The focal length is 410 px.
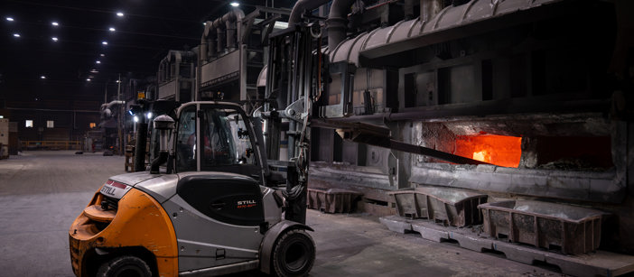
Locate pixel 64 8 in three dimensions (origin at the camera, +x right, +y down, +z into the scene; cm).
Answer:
(-1167, -601, 1897)

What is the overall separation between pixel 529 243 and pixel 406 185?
359 cm

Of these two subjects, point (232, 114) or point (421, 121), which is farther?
point (421, 121)

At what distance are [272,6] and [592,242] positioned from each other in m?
13.8

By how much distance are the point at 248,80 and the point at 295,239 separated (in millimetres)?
12034

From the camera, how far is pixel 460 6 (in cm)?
714

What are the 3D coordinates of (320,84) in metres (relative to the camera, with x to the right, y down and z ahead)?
(0.05, -0.78, 5.91)

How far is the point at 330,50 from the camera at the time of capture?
10.7 metres

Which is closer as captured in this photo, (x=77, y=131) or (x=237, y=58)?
(x=237, y=58)

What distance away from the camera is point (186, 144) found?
482cm

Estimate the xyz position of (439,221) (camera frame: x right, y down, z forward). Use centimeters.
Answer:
(221, 150, 741)

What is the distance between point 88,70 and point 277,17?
1136 inches

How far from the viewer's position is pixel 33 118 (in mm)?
45812

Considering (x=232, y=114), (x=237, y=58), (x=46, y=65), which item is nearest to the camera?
(x=232, y=114)

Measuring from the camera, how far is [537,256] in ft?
18.2

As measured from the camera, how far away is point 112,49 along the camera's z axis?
89.9 feet

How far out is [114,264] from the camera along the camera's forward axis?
3.89 meters

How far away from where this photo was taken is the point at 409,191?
778 centimetres

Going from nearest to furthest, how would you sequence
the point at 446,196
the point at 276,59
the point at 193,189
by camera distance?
1. the point at 193,189
2. the point at 276,59
3. the point at 446,196

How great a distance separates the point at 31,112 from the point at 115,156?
20.4 metres

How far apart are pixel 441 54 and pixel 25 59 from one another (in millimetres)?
34727

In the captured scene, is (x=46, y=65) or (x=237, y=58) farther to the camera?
(x=46, y=65)

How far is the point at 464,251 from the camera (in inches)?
253
